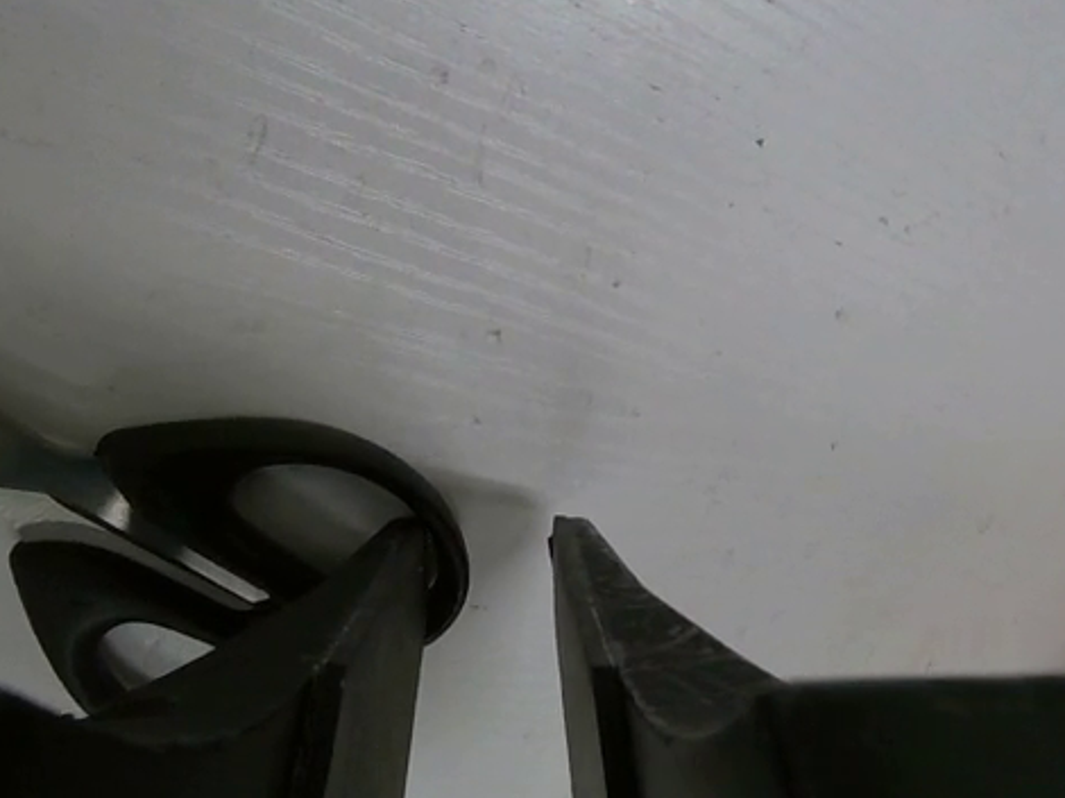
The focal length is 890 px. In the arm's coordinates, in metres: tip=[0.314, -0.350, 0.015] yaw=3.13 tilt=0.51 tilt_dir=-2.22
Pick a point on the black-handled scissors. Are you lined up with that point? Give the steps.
Black-handled scissors: at (159, 484)
Spot straight below the gripper: (481, 522)
Gap right in the picture: about -0.048 m
Gap up in the picture: about 0.019 m
Picture right, in the arm's axes = (cos(yaw), sin(yaw)) = (cos(3.13), sin(3.13)) = (-1.000, 0.012)
Picture up, in the arm's axes = (-sin(yaw), cos(yaw)) = (-0.012, -1.000)
Move = gap right * picture right + gap up * picture up = -0.048 * (-1.000, 0.012) + 0.019 * (-0.012, -1.000) = (0.048, -0.020) m
Goal = tip + move = (0.314, -0.350) + (0.048, -0.020) = (0.362, -0.370) m
Distance to move = sqrt(0.048^2 + (-0.020)^2) = 0.052 m
Lined up (within 0.02 m)? 0.052 >= 0.02, so no
